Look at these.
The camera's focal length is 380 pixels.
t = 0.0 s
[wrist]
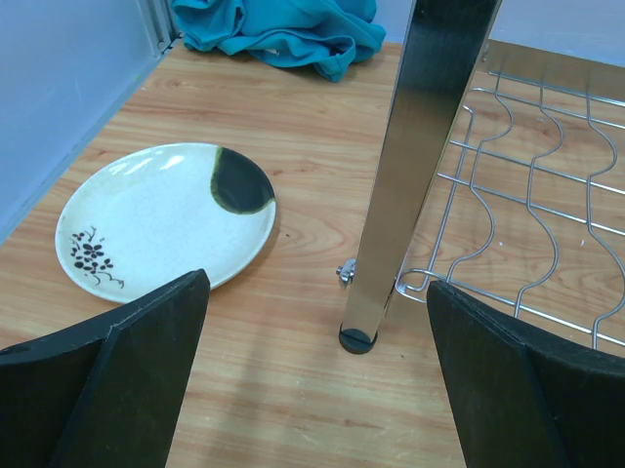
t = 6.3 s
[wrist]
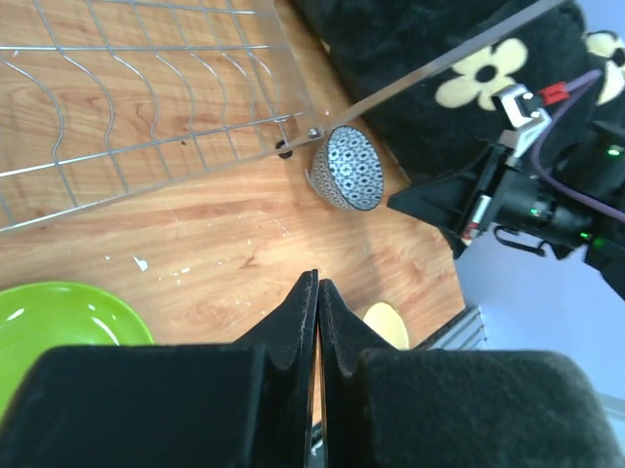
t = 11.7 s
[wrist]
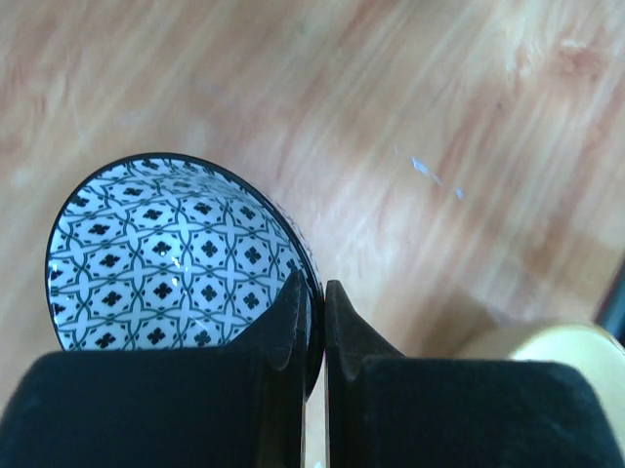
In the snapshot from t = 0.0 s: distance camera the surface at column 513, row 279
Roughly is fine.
27 cm
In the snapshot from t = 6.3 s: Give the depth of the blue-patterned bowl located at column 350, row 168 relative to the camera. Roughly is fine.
51 cm
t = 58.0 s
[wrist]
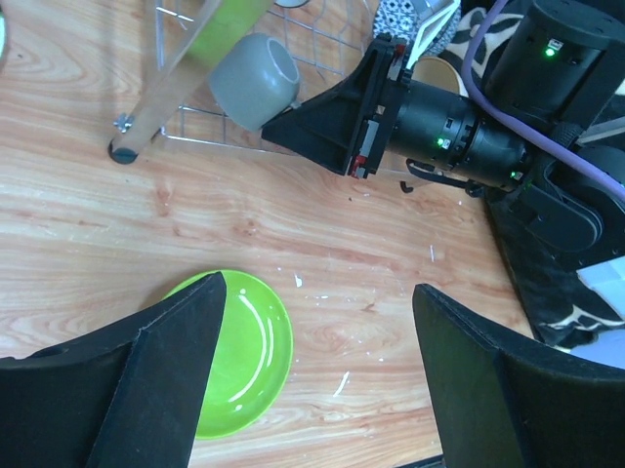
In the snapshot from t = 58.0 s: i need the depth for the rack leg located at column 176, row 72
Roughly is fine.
20 cm
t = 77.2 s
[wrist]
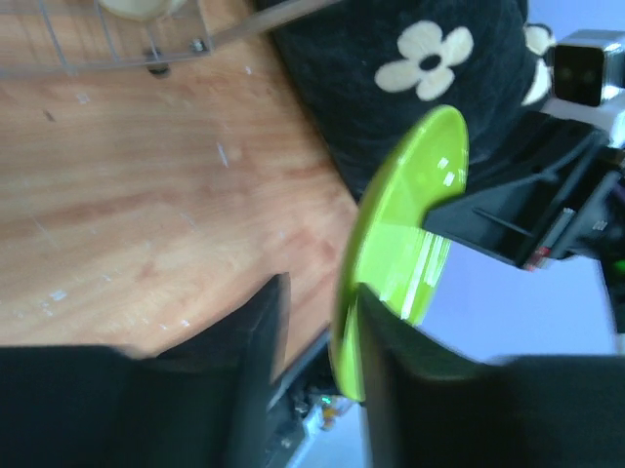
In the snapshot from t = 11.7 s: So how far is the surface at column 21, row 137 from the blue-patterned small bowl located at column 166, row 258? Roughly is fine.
9 cm
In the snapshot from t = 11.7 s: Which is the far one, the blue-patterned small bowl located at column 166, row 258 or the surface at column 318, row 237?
the surface at column 318, row 237
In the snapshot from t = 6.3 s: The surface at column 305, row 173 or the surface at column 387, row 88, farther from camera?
the surface at column 305, row 173
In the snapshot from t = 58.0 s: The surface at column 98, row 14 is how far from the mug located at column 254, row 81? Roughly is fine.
17 cm
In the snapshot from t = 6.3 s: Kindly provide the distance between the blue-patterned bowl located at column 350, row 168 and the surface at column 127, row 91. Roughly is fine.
27 cm
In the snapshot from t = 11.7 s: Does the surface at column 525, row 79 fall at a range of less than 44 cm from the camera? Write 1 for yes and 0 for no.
1
